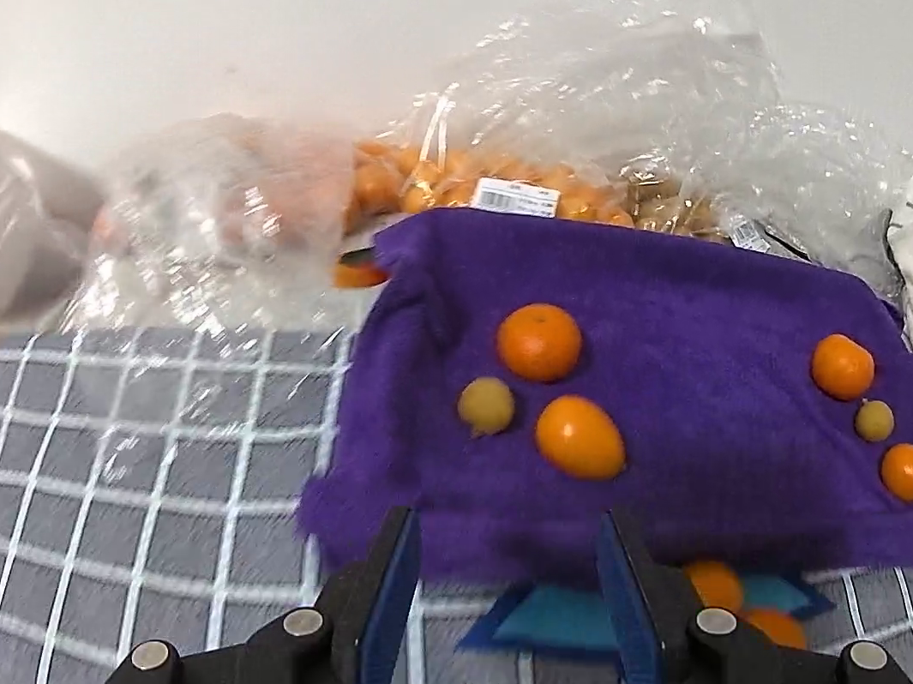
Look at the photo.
[request] Supposing the image were spun a quarter turn twice, would the orange seen at (576,436) lie to the right or left of the small dull-orange fruit seen at (843,367)?
[reply] Right
[request] Sharing only one half of the picture, right or left, which half would mostly leave out the purple towel seen at (747,467)?
[reply] Left
[request] If a scanner bar swept this photo starting at its right side, which would it pass over later, the small dull-orange fruit seen at (843,367) or the orange seen at (576,436)?
[reply] The orange
